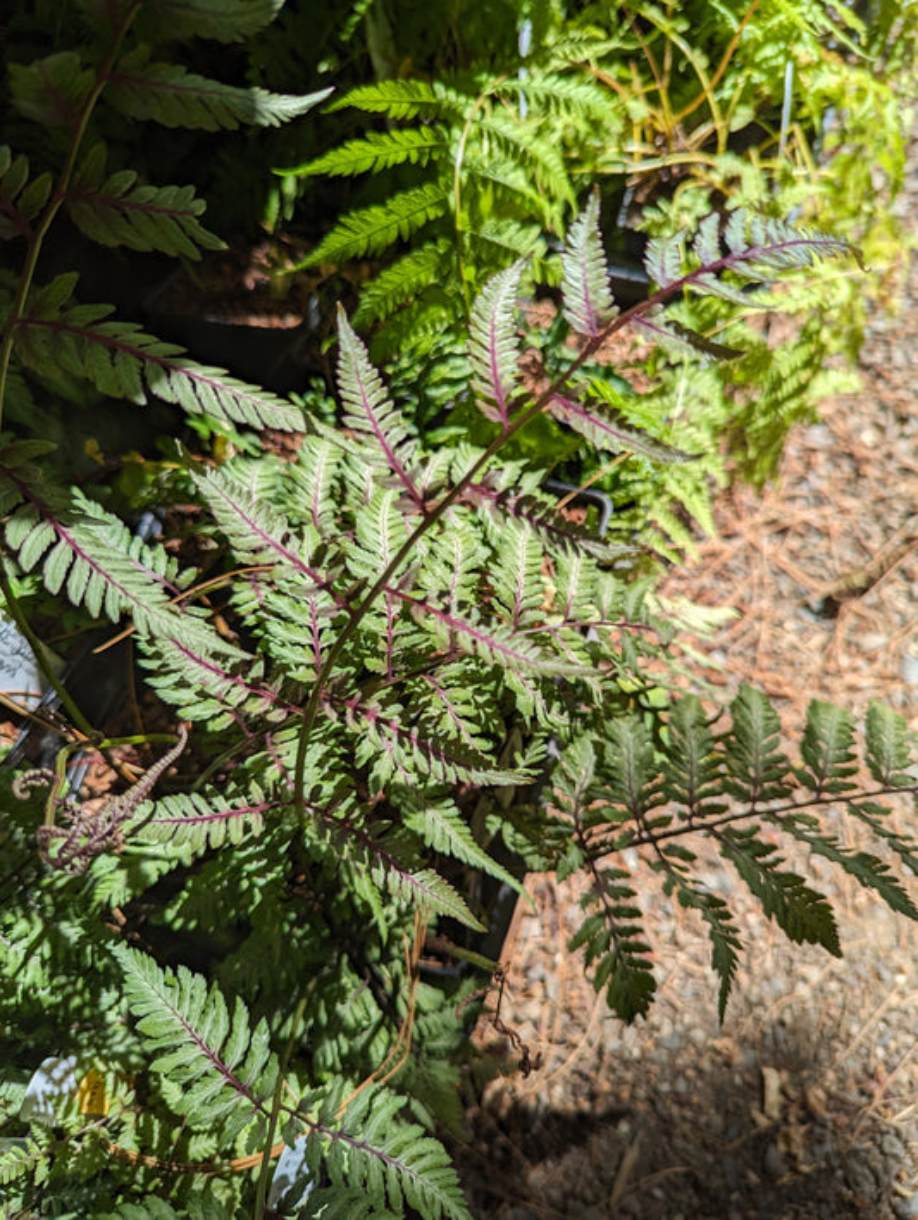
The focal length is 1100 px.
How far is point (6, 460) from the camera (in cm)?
42.3
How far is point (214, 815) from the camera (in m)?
0.478
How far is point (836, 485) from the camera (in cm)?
92.3
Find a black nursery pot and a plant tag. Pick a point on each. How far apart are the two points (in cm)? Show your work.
Black nursery pot: at (240, 342), depth ≈ 72.2 cm
Plant tag: at (290, 1177), depth ≈ 51.1 cm
Gap in the image plane ≈ 44.3 cm
Depth gap = 72.2 - 51.1 = 21.1 cm
Total distance = sqrt(gap in the image plane^2 + depth gap^2) = sqrt(44.3^2 + 21.1^2) = 49.1 cm
